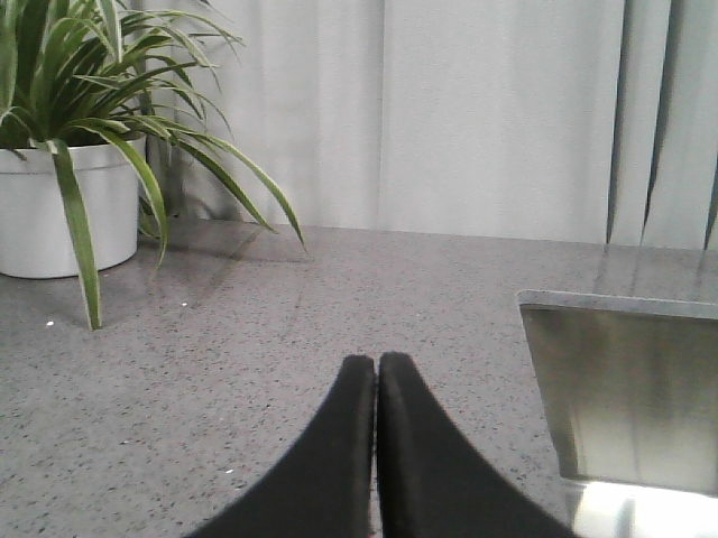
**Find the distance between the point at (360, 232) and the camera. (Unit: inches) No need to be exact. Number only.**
28

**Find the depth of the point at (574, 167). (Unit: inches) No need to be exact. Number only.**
26

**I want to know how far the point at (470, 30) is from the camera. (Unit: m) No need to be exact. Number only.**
0.65

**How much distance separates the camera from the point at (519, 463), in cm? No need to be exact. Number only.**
30

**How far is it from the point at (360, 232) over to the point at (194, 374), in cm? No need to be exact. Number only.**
37

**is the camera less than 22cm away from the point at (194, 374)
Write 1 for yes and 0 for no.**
0

